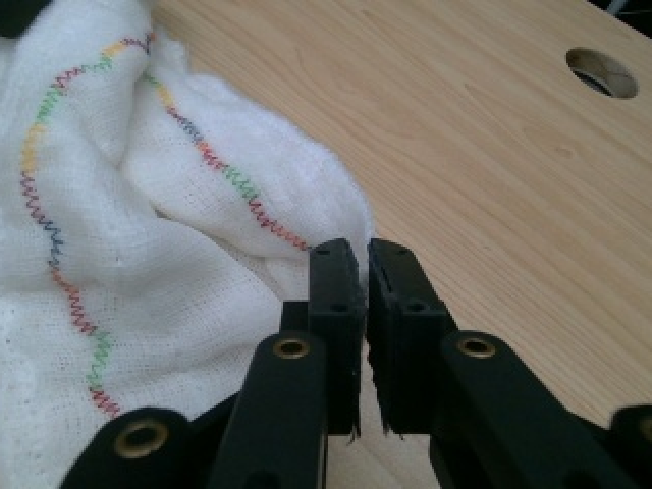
**what depth is the spot at pixel <538, 255> at
In mm, please.**
Looks like 187 millimetres.

**depth of the spot at pixel <646, 296>
In mm, please.**
The camera is 188 millimetres from the spot at pixel <646, 296>.

**does the spot at pixel <561, 320> sit closer to the lens than the spot at pixel <53, 361> does**
No.

**What's the distance to the spot at pixel <514, 21> from the camera position? In mm, please.**
The camera is 295 millimetres from the spot at pixel <514, 21>.

